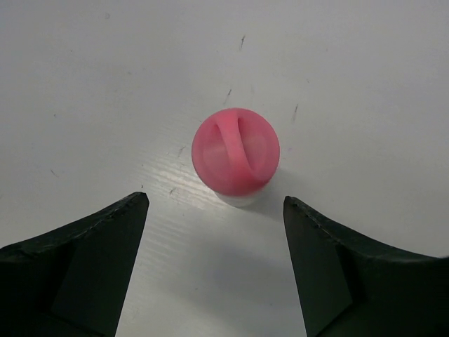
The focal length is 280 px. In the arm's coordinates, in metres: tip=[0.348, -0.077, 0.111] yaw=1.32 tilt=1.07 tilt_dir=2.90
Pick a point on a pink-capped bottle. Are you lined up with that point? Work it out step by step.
Pink-capped bottle: at (236, 151)
Where the gripper would land if lowered straight down: (220, 210)
Gap right in the picture ≈ 0.012 m
Gap up in the picture ≈ 0.019 m
Picture right, in the arm's axes = (cos(yaw), sin(yaw)) = (cos(1.32), sin(1.32)) = (0.248, 0.969)
Picture up, in the arm's axes = (-sin(yaw), cos(yaw)) = (-0.969, 0.248)
Move = gap right · picture right + gap up · picture up = 0.012 · (0.248, 0.969) + 0.019 · (-0.969, 0.248) = (-0.015, 0.016) m
New position = tip + move = (0.348, -0.077) + (-0.015, 0.016) = (0.333, -0.061) m
Distance to move = √((-0.015)² + 0.016²) = 0.022 m
Lined up (within 0.02 m)? 0.022 ≥ 0.02, so no
